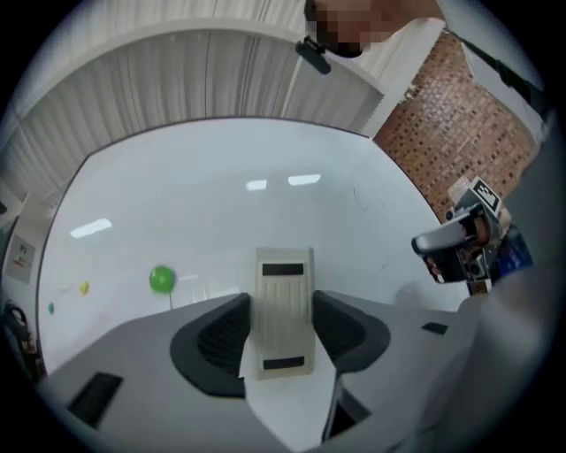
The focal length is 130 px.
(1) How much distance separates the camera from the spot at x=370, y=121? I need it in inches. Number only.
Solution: 61.8
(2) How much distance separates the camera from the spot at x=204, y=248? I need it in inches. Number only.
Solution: 6.3
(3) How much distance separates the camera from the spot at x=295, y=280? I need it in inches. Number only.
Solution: 3.9
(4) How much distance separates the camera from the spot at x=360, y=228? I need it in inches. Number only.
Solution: 9.2
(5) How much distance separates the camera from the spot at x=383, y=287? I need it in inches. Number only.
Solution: 7.1
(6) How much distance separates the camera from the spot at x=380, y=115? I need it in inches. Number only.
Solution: 54.8
